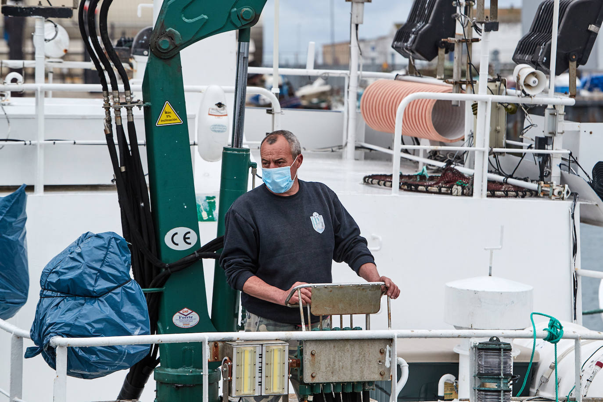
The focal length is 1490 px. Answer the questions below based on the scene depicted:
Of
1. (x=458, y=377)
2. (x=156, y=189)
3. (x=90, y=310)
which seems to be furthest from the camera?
(x=458, y=377)

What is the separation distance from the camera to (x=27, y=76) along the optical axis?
210 feet

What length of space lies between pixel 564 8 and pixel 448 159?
2.25m

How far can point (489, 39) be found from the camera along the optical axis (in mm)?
11953

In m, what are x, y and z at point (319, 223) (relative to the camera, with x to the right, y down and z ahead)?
(0.09, 0.11, 7.15)

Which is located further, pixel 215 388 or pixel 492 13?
pixel 492 13

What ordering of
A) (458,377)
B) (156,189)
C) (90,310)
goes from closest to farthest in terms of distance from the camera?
(90,310) < (156,189) < (458,377)

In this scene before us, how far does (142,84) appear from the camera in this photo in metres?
7.71

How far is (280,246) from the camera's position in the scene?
6.96 m

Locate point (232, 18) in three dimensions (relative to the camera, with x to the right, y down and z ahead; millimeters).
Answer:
(-346, -918, 7484)

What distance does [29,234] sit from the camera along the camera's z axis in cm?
1066

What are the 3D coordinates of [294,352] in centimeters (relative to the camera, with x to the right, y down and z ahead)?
(-3, 72, 706)

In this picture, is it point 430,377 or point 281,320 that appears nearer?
point 281,320

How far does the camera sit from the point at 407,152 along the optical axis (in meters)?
19.1

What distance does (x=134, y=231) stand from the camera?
7648 mm

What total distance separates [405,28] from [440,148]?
6.73m

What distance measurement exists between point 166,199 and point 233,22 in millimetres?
998

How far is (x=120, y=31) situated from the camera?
62062 millimetres

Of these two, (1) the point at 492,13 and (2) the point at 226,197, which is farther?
(1) the point at 492,13

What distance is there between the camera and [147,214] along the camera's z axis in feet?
25.5

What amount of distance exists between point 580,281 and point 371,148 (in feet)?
20.1

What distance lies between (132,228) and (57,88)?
9.46 feet

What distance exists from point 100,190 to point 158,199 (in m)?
4.37
